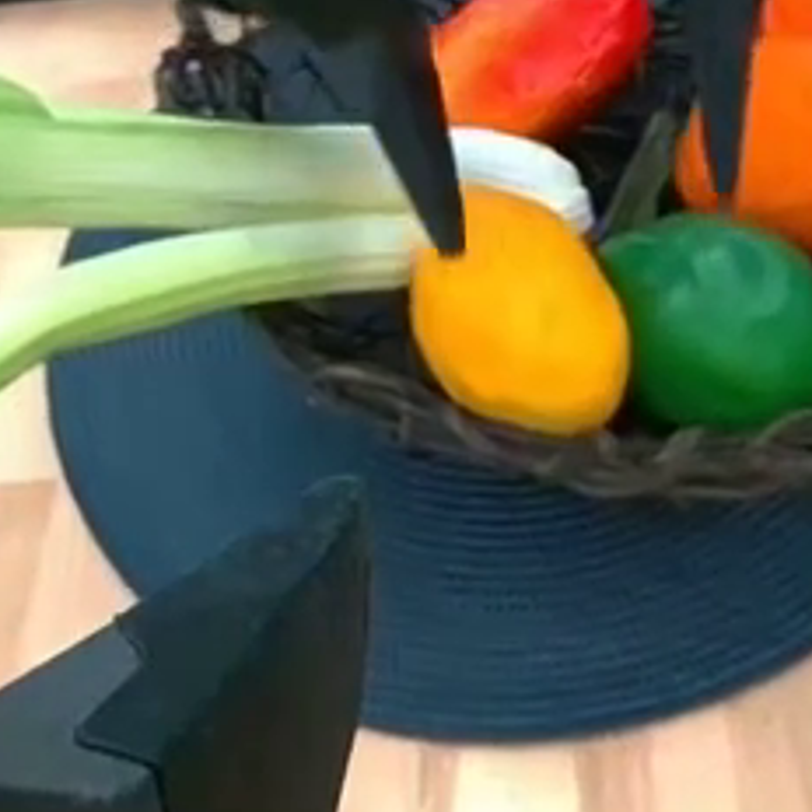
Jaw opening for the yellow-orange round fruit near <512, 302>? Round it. 6 cm
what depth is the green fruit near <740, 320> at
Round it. 34 cm
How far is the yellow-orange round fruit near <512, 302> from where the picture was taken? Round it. 32 cm
